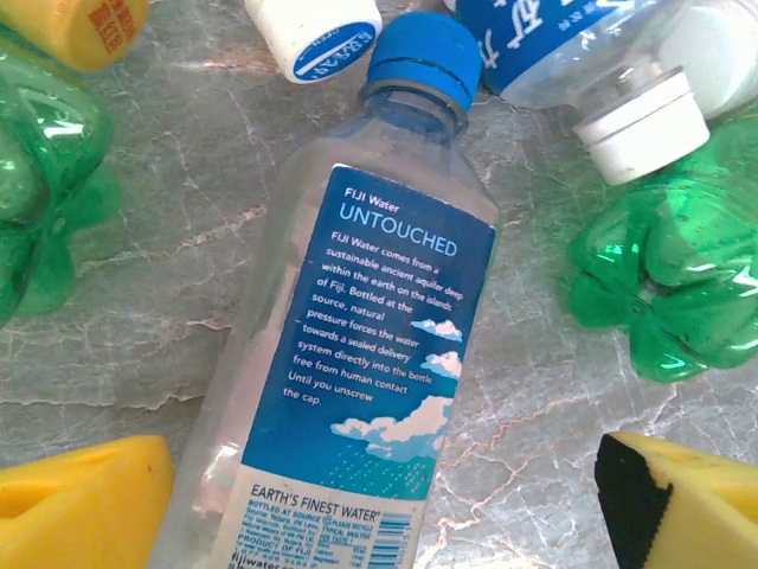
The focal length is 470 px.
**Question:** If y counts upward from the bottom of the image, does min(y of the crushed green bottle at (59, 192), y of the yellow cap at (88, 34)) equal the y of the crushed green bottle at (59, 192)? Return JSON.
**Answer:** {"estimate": "yes"}

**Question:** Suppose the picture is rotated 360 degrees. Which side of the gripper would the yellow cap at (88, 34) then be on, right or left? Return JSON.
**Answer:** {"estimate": "left"}

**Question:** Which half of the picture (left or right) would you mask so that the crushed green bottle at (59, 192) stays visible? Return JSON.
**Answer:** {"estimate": "right"}

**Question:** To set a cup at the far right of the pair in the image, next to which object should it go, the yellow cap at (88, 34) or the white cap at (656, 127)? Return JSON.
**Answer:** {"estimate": "the white cap"}

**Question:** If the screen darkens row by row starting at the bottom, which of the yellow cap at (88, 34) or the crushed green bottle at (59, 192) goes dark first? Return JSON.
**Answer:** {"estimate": "the crushed green bottle"}

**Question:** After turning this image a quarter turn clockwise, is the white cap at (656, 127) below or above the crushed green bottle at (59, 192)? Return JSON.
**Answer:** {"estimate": "below"}

